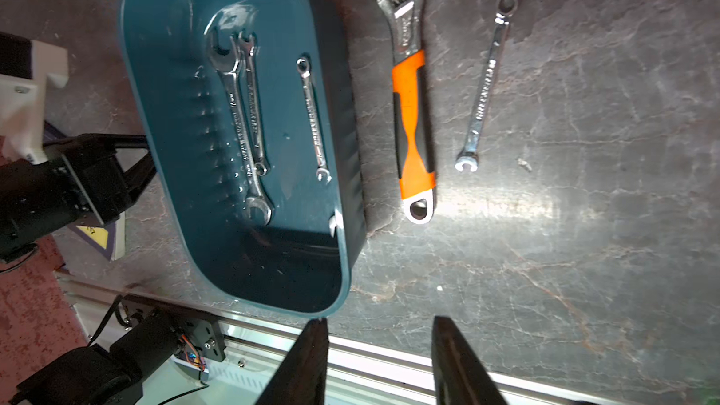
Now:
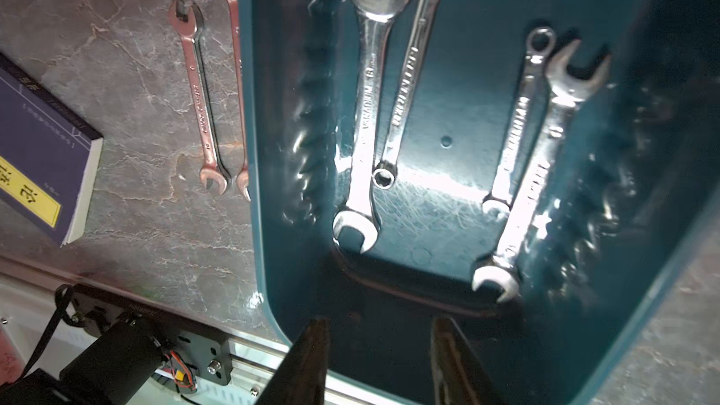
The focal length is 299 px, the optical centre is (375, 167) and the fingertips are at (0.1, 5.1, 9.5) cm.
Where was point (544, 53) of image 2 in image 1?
[306, 71]
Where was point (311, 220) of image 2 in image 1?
[226, 206]
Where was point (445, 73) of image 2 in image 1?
[271, 96]
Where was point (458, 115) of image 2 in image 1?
[285, 118]
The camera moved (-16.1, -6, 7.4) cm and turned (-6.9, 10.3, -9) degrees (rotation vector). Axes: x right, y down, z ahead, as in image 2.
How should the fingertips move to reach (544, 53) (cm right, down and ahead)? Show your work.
Same point in image 1: (306, 71)
Lens distortion: small
Without the rotation = (306, 71) rotated by (6.9, -10.3, 9) degrees = (262, 7)
Shift in x = 262 - 544 = -282 px
Pixels from centre = 262 - 375 = -113 px
Depth = (focal length · move right - pixels from centre · move ahead) / shift = (299 · (-16.1) - (-113) · 7.4) / (-282) = (-4813.9 - (-836.2)) / (-282) = -3977.7 / (-282) = 14.1 cm
Right of the camera ≈ 8.0 cm
Down from the camera ≈ -5.0 cm
From the fingertips = (right, down, depth) - fingertips = (8.0, -5.0, 14.1) - (0.1, 5.1, 9.5) = (7.9, -10.1, 4.6) cm
Between the fingers? no
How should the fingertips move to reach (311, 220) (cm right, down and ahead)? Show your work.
Same point in image 1: (226, 206)
Lens distortion: small
Without the rotation = (226, 206) rotated by (6.9, -10.3, 9) degrees = (150, 141)
Shift in x = 150 - 311 = -161 px
Pixels from centre = 150 - 375 = -225 px
Depth = (focal length · move right - pixels from centre · move ahead) / shift = (299 · (-16.1) - (-225) · 7.4) / (-161) = (-4813.9 - (-1665)) / (-161) = -3148.9 / (-161) = 19.6 cm
Right of the camera ≈ -4.2 cm
Down from the camera ≈ 3.2 cm
From the fingertips = (right, down, depth) - fingertips = (-4.2, 3.2, 19.6) - (0.1, 5.1, 9.5) = (-4.3, -1.9, 10.1) cm
Between the fingers? no
